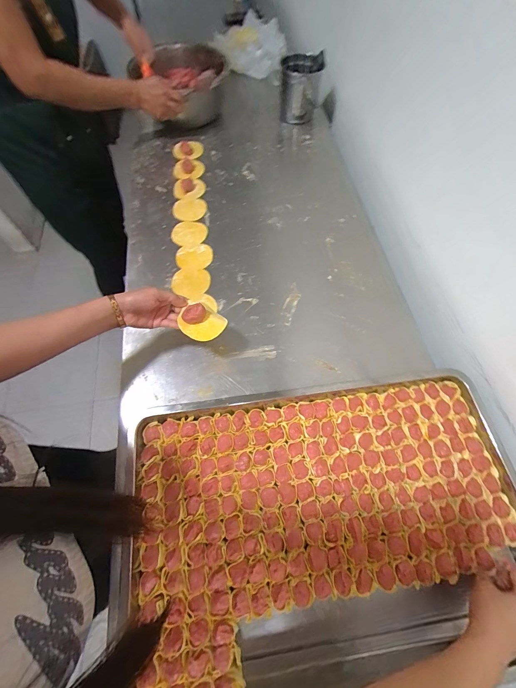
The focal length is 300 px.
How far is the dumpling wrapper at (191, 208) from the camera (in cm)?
76.4
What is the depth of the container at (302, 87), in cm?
87.7
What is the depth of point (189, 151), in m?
0.832
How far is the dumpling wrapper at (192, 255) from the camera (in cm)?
69.7
